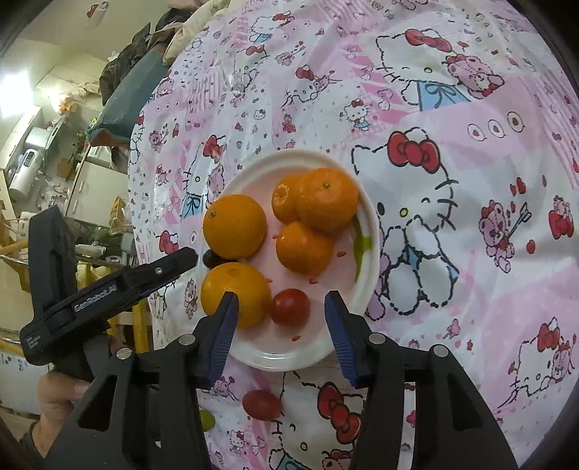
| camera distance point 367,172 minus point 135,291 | 4.2cm |
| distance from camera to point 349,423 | 12.5cm |
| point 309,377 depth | 16.1cm |
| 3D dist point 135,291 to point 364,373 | 13.3cm |
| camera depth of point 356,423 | 12.2cm |
